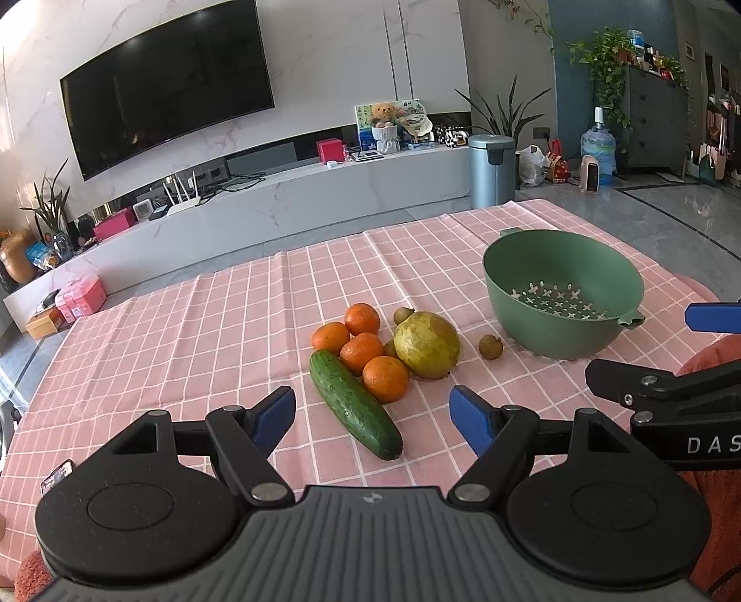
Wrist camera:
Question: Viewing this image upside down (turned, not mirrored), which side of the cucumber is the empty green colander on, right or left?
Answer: left

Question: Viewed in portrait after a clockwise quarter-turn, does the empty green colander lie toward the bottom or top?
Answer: bottom

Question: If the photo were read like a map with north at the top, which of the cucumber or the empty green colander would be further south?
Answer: the cucumber

